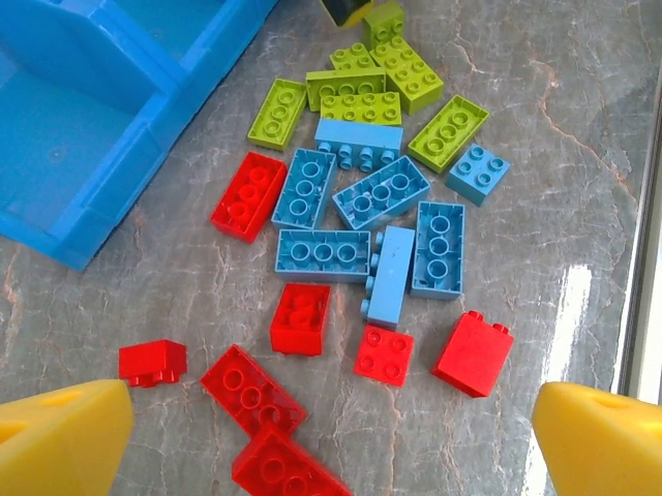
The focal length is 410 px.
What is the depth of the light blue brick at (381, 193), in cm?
30.8
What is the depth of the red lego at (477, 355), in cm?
22.9
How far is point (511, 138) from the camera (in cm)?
32.1
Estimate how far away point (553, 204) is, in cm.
29.7
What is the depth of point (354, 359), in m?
0.27
